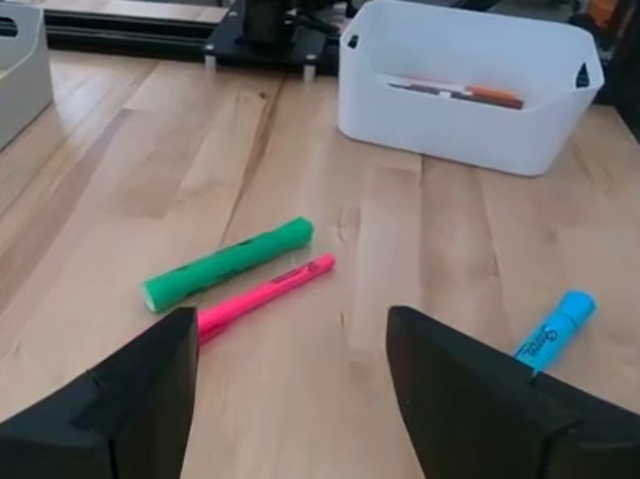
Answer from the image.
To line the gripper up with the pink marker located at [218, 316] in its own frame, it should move 3 centimetres to the left and 9 centimetres down.
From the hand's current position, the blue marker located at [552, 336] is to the right.
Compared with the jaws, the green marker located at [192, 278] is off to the left.
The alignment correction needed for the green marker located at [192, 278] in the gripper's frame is 4 centimetres to the left and 7 centimetres down.
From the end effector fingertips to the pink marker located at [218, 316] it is 19 centimetres.
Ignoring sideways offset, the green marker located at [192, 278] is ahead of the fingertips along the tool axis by 19 centimetres.
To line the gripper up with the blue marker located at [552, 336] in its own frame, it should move 15 centimetres to the right and 9 centimetres down.
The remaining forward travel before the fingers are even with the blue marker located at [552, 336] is 15 centimetres.
